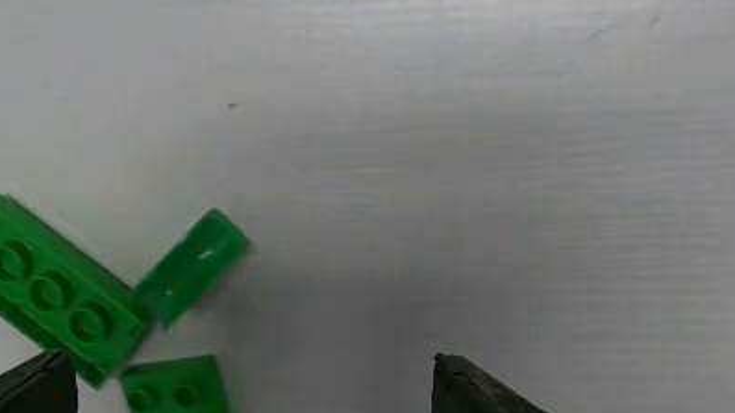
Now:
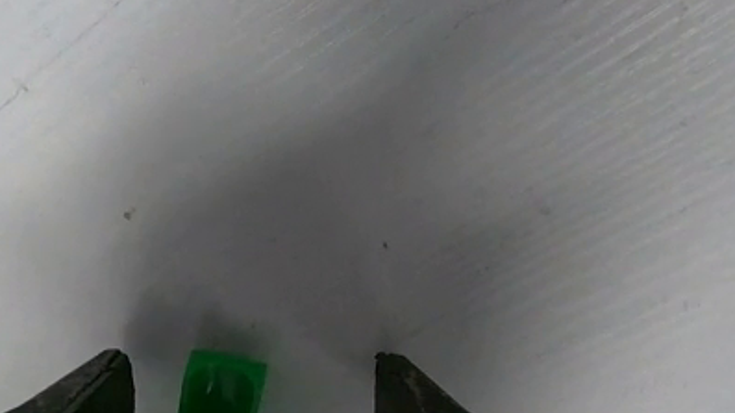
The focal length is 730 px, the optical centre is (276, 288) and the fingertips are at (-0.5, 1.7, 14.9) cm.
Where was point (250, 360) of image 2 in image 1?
[241, 238]
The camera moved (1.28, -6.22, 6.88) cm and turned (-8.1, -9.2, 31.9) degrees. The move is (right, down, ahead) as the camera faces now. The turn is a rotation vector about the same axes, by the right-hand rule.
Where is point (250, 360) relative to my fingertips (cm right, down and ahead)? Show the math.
Same point in image 1: (241, 238)
Lens distortion: small
Without the rotation = (241, 238) rotated by (8.1, 9.2, -31.9) degrees = (303, 132)
Disparity in y = 132 - 360 = -228 px
Pixels from centre = 132 - 288 = -156 px
Depth = (focal length · move down - pixels from centre · move ahead) / disparity = (730 · (-6.22) - (-156) · 6.88) / (-228) = (-4540.6 - (-1073.28)) / (-228) = -3467.32 / (-228) = 15.2 cm
Right of the camera = (x - centre x) · depth / focal length = (250 - 276) · 15.2 / 730 = -0.5 cm
Down from the camera = (y - centre y) · depth / focal length = (360 - 288) · 15.2 / 730 = 1.5 cm
From the fingertips = (right, down, depth) - fingertips = (-0.5, 1.5, 15.2) - (-0.5, 1.7, 14.9) = (0.0, -0.2, 0.3) cm
Between the fingers? yes
